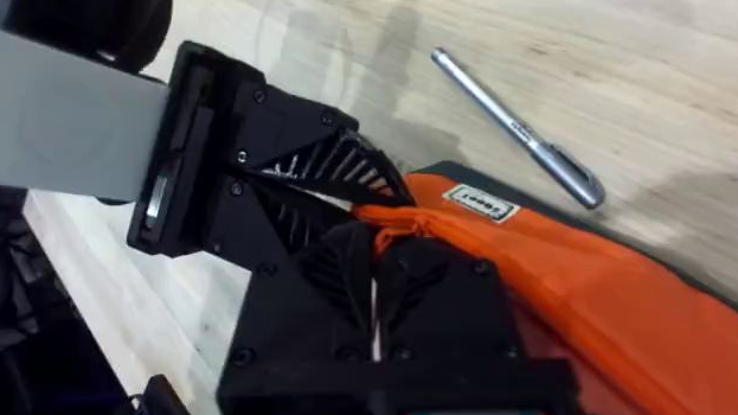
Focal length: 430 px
<question>So how far away from us is the point at [714, 155] in this picture? A rough figure will do. Say it as you would aloud.</question>
<answer>eight inches</answer>
<question>please estimate depth for the point at [10, 46]
A rough figure will do. Say it as you would aloud.</question>
<answer>six inches</answer>
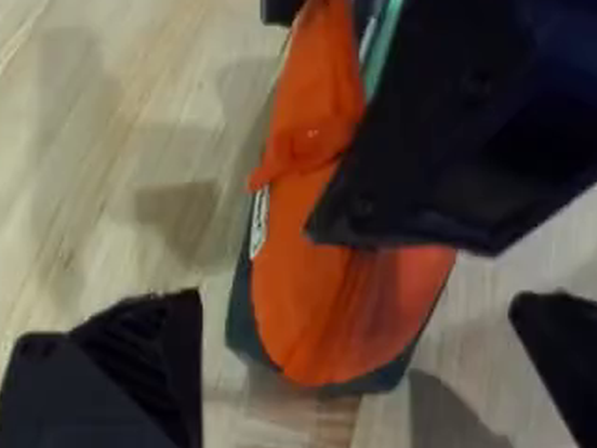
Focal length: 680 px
<question>So how far away from us is the point at [486, 131] in this picture? A rough figure will do. Say it as you would aloud.</question>
<answer>six inches</answer>
<question>please estimate depth for the point at [114, 184]
A rough figure will do. Say it as you would aloud.</question>
<answer>thirteen inches</answer>
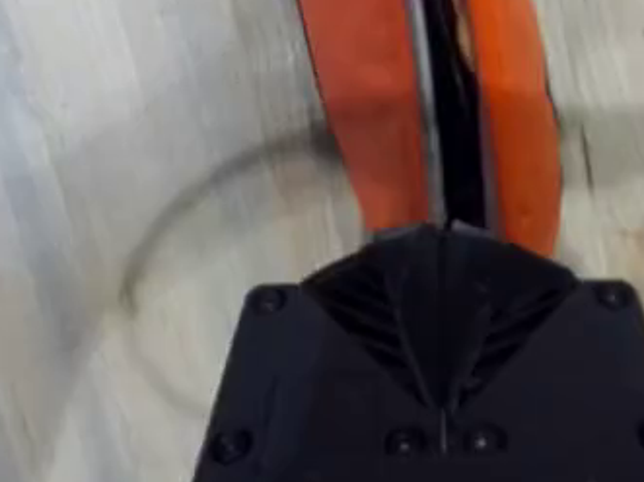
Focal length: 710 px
<question>So how far away from us is the point at [131, 422] in this picture? A rough figure will do. Say it as you would aloud.</question>
<answer>fourteen inches</answer>
<question>please estimate depth for the point at [308, 240]
A rough figure will do. Say it as you would aloud.</question>
<answer>thirteen inches</answer>
